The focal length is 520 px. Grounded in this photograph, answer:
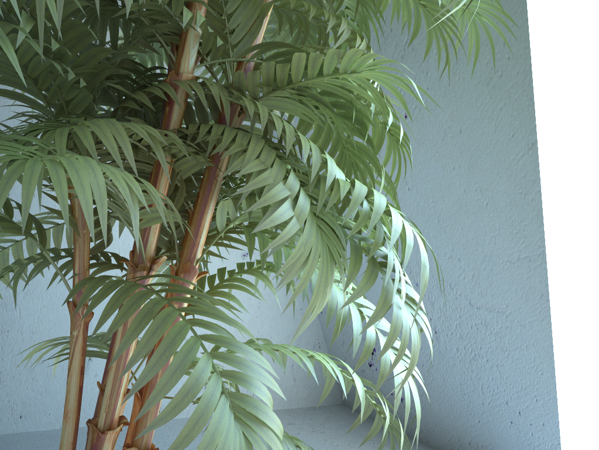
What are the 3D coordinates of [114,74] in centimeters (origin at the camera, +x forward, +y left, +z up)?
(79, 28, 23)

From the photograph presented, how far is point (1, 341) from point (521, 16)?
1.71 metres

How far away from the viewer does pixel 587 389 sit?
1.94 m

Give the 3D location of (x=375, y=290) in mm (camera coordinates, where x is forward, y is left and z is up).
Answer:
(2132, -314, -268)

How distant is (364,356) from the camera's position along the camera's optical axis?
2.00 ft

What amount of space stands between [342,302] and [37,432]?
57.8 inches

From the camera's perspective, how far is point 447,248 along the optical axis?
5.81ft

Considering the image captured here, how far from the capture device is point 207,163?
0.67m

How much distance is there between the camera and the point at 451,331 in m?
1.93

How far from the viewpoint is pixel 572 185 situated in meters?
1.60

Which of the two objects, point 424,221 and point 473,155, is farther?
point 424,221

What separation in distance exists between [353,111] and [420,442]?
2.06 m

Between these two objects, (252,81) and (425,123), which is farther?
(425,123)

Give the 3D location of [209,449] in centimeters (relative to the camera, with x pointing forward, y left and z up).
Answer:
(46, 8, -20)

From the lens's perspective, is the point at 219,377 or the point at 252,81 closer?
the point at 219,377

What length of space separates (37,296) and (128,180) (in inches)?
54.6

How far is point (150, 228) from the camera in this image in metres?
0.66

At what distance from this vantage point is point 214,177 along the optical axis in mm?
707

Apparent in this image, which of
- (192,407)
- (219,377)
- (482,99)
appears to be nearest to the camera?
(219,377)

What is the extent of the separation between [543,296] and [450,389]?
68 cm

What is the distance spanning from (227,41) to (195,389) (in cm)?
46

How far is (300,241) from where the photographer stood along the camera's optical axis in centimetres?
51

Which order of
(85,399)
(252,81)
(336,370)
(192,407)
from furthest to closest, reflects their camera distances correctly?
(192,407) → (85,399) → (336,370) → (252,81)
